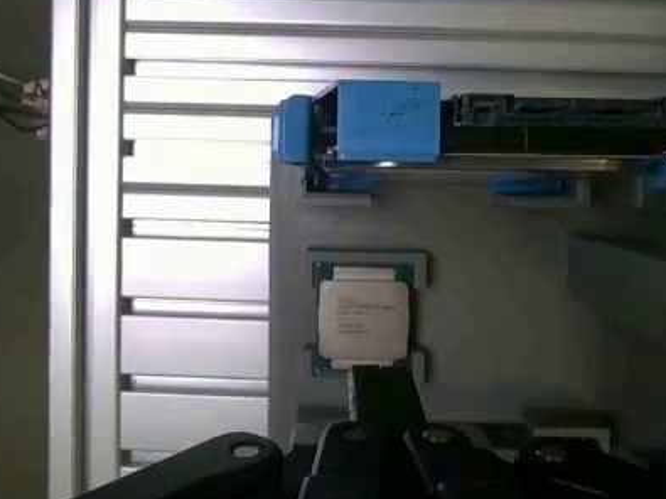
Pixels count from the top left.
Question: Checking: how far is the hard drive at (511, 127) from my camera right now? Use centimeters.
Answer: 17.1 centimeters.

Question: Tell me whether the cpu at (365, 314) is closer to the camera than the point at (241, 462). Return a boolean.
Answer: False

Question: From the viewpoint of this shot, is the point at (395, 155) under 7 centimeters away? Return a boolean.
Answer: False

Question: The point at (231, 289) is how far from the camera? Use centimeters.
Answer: 33.5 centimeters.

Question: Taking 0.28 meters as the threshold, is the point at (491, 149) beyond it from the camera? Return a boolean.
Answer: False

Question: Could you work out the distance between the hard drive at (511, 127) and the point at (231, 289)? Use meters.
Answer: 0.198 meters.

